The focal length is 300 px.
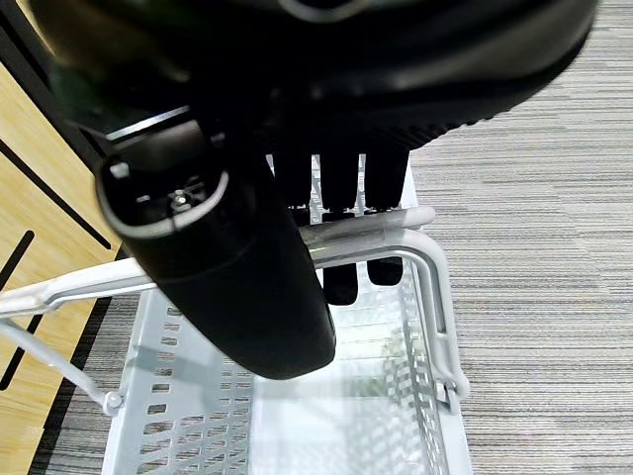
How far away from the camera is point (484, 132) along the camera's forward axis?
97.9 cm

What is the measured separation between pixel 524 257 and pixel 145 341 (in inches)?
30.69

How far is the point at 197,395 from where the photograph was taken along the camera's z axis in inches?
11.62

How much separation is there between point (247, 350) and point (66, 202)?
71.8 centimetres

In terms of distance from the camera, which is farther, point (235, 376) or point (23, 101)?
point (23, 101)

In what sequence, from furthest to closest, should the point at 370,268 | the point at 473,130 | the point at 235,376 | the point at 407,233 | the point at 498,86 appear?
1. the point at 473,130
2. the point at 235,376
3. the point at 370,268
4. the point at 407,233
5. the point at 498,86

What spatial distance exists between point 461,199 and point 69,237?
36.93 inches

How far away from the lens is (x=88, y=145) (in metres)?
0.651

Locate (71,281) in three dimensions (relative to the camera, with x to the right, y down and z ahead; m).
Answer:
(-0.112, 0.016, 0.137)

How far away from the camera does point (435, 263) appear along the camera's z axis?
0.364 ft

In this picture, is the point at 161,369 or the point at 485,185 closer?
the point at 161,369

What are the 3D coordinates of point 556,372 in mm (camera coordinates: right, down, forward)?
(453, 234, 555)

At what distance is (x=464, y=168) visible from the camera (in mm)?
894

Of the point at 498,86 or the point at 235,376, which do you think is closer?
the point at 498,86

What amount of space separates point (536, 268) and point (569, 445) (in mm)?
350

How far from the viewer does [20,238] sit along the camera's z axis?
1.668 ft

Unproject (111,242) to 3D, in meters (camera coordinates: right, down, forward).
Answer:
(-0.491, -0.011, 0.722)

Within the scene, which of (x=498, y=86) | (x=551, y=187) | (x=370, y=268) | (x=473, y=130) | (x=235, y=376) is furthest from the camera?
(x=473, y=130)

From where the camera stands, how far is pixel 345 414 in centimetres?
40.9

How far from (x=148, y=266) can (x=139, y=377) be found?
0.234 meters

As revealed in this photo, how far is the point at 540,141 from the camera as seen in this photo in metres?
0.923

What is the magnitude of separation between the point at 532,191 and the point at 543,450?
62.6 centimetres

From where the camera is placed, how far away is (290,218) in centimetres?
7.2
